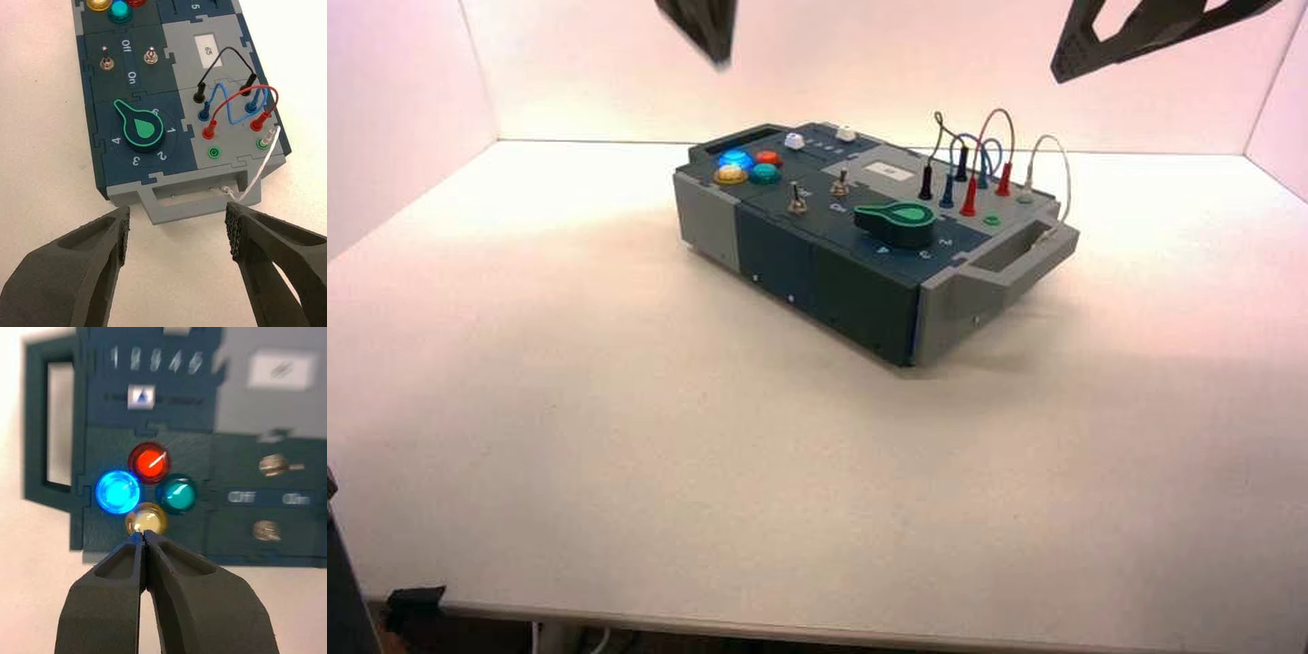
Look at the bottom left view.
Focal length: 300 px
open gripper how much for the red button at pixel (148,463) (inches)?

Approximately 1.3 in.

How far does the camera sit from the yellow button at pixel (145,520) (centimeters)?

Approximately 23.2 cm.

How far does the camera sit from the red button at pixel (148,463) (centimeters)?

Approximately 22.8 cm.

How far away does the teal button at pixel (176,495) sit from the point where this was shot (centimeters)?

Approximately 23.1 cm.

